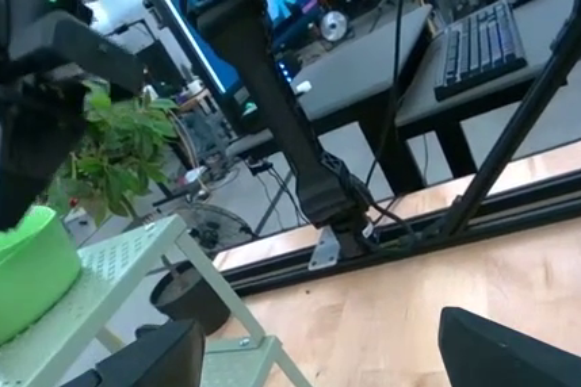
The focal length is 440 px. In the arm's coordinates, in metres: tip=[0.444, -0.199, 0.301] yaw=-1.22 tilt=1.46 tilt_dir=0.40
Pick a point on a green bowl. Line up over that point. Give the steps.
Green bowl: pixel (10, 297)
Where the gripper would land: below the picture
Offset right in the picture ~ -0.197 m
Offset up in the picture ~ 0.140 m
Picture right, in the arm's axes = (cos(yaw), sin(yaw)) = (cos(-1.22), sin(-1.22)) = (0.344, -0.939)
Picture up, in the arm's axes = (-sin(yaw), cos(yaw)) = (0.939, 0.344)
Move = offset right * picture right + offset up * picture up = -0.197 * (0.344, -0.939) + 0.140 * (0.939, 0.344) = (0.064, 0.233) m
Target = tip + move = (0.444, -0.199) + (0.064, 0.233) = (0.508, 0.034) m
Length of the move = sqrt(0.064**2 + 0.233**2) = 0.242 m
Lined up already (within 0.02 m)? 0.242 >= 0.02, so no
